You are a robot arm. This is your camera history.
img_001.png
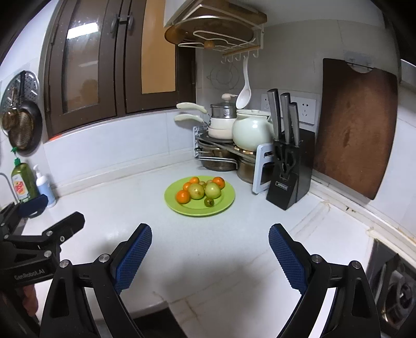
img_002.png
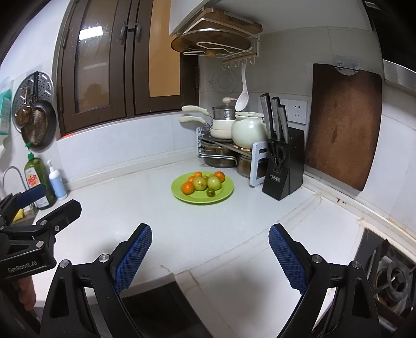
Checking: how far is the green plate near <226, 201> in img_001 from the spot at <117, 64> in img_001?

725 mm

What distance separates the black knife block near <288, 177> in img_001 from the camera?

411 mm

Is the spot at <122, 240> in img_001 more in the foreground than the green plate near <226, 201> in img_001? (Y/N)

Y

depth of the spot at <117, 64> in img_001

476 mm

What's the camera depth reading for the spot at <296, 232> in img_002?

363 mm

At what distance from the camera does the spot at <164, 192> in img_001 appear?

500 mm

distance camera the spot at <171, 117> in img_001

668 mm

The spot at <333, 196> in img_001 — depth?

438 mm

